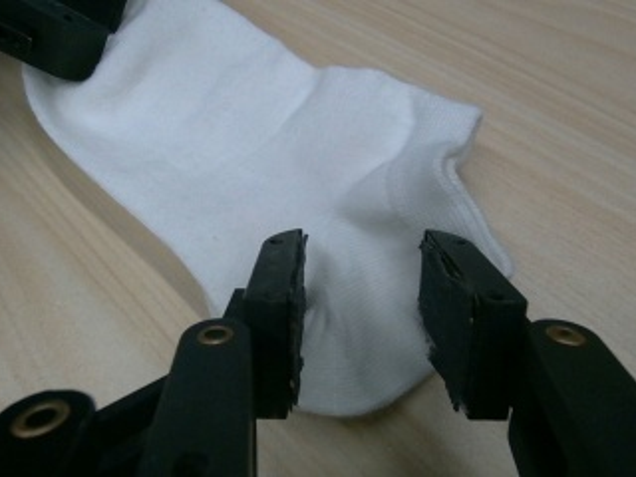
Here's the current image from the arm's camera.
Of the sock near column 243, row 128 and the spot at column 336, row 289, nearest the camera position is the spot at column 336, row 289.
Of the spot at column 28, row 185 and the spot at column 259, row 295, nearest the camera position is the spot at column 259, row 295.
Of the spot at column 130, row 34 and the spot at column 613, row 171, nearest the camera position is the spot at column 613, row 171.
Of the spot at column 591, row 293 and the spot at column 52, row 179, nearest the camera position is the spot at column 591, row 293.
